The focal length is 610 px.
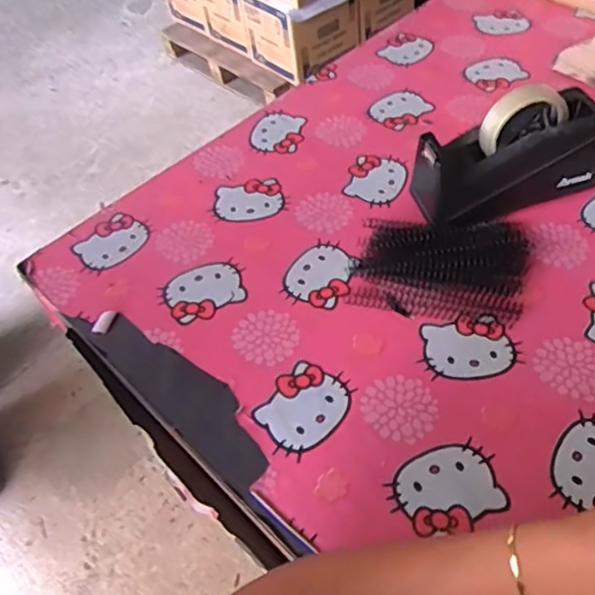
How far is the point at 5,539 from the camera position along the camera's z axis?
1508 millimetres

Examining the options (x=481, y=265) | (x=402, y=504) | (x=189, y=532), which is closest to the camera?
(x=402, y=504)

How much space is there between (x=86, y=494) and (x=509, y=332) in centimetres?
127.4

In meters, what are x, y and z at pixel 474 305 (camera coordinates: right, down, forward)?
(0.176, 0.008, 0.595)

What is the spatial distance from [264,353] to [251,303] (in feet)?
0.22

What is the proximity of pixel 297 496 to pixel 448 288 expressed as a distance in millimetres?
249

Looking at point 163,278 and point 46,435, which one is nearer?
point 163,278

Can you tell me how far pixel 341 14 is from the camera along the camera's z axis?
7.587ft

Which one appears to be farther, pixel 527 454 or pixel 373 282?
pixel 373 282

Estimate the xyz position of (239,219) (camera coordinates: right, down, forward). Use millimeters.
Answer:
(-67, -93, 733)

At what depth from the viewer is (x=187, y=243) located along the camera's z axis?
71.7cm

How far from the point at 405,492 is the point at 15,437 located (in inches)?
56.09

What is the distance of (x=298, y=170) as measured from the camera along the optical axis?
76.9cm

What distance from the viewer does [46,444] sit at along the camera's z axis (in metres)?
1.64

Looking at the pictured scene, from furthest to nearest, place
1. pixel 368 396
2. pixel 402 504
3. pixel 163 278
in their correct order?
pixel 163 278
pixel 368 396
pixel 402 504

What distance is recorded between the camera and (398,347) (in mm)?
582

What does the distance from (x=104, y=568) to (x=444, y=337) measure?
1.18m

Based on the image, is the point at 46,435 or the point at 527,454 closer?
the point at 527,454

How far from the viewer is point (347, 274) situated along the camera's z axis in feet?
2.11

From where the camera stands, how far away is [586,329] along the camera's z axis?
0.56m

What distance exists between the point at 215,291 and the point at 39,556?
44.37 inches

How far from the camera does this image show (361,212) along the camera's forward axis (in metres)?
0.71

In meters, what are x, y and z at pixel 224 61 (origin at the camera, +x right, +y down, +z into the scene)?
(-0.323, -1.058, 2.752)
